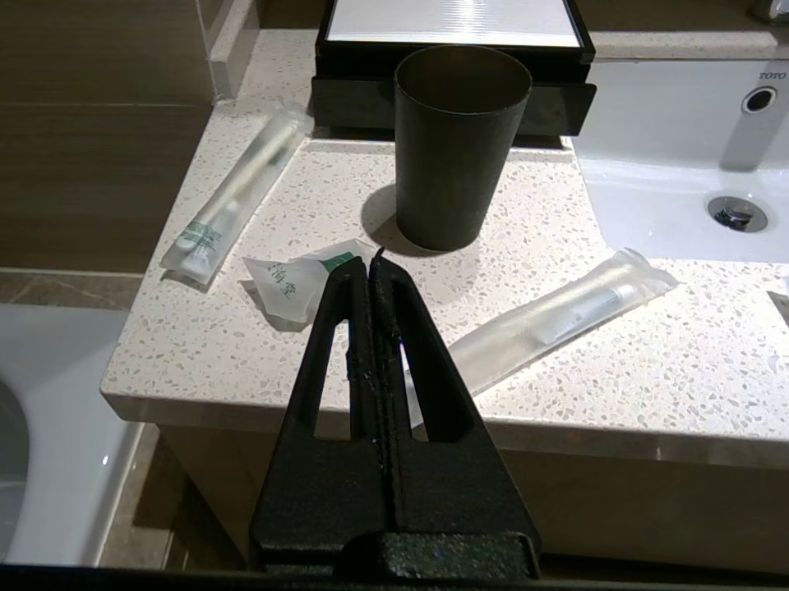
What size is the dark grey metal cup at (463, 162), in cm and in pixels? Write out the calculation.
Actual size ~ 12.4 cm
Edges: (463, 45), (463, 246)
Size in pixels = 246 - 45 = 201 px
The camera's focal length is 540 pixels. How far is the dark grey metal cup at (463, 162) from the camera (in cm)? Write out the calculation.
Depth = focal length * actual size / size in pixels = 540 * 12.4 / 201 = 33.3 cm
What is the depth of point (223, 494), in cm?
44.7
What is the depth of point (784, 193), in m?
0.599
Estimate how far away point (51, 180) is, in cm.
59.9
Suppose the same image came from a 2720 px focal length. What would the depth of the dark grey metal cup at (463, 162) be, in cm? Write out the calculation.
Depth = focal length * actual size / size in pixels = 2720 * 12.4 / 201 = 167.8 cm
